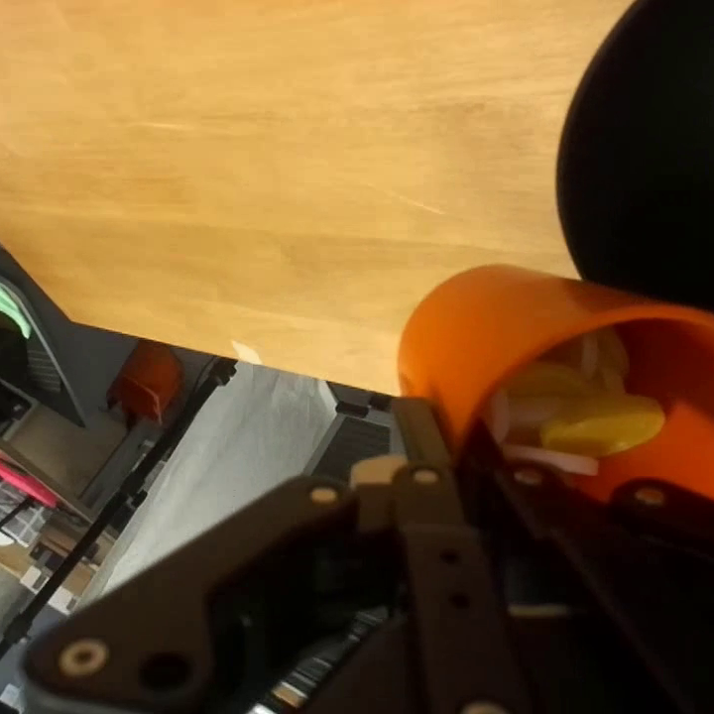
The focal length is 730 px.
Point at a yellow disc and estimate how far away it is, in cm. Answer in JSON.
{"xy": [602, 424], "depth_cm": 17.1}
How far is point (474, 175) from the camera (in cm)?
30.2
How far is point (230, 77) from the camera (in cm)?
33.7
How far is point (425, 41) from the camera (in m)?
0.264
